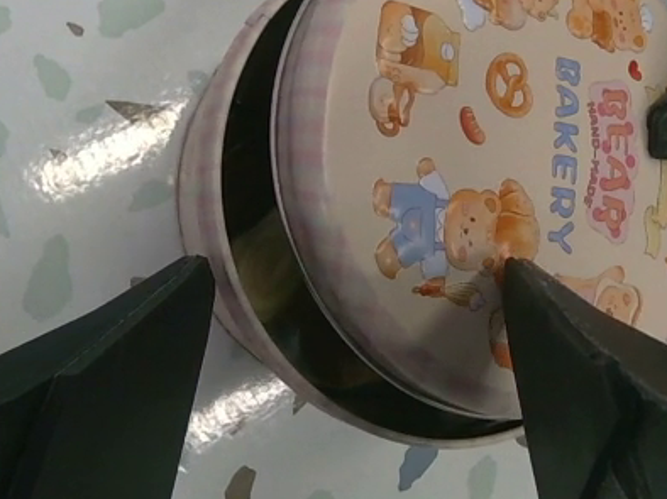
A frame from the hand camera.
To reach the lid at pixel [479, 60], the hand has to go right.
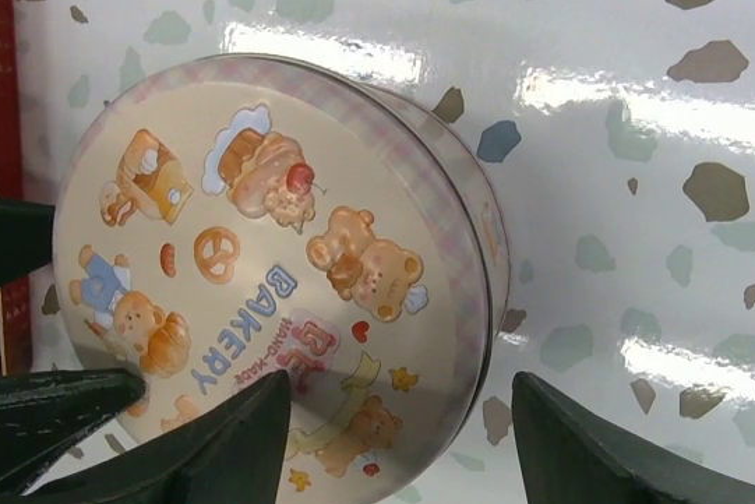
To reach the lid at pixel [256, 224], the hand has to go left.
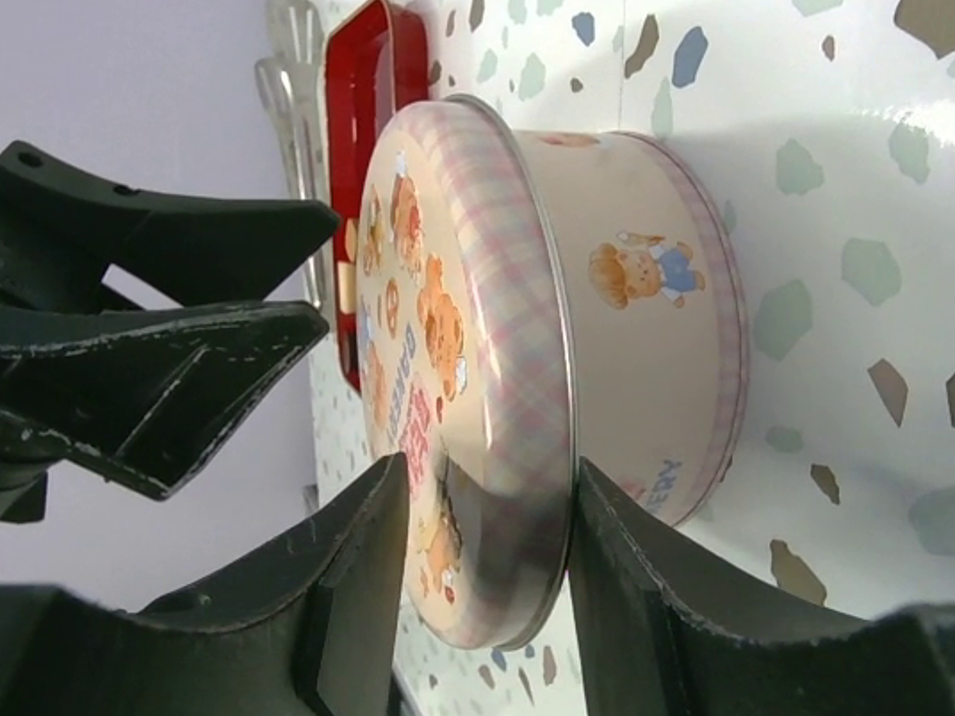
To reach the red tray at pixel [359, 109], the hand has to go left.
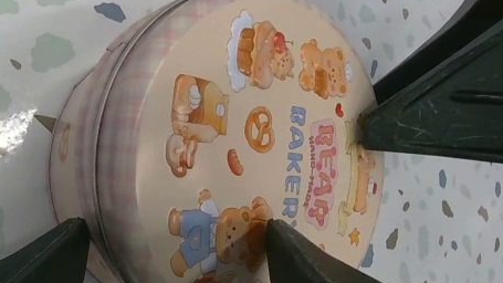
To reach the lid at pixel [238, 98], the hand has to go right.
